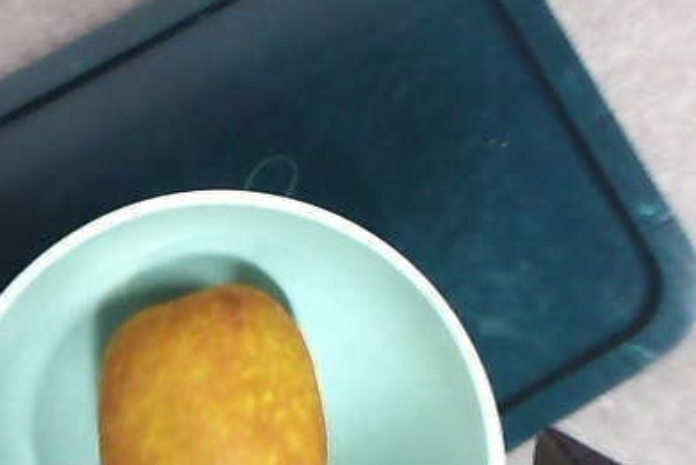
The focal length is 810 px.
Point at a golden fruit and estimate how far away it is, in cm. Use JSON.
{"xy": [210, 430], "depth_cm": 18.8}
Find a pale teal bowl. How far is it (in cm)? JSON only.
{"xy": [426, 419], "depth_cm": 19.5}
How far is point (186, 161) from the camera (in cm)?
23.9
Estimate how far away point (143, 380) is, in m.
0.191
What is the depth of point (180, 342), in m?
0.193
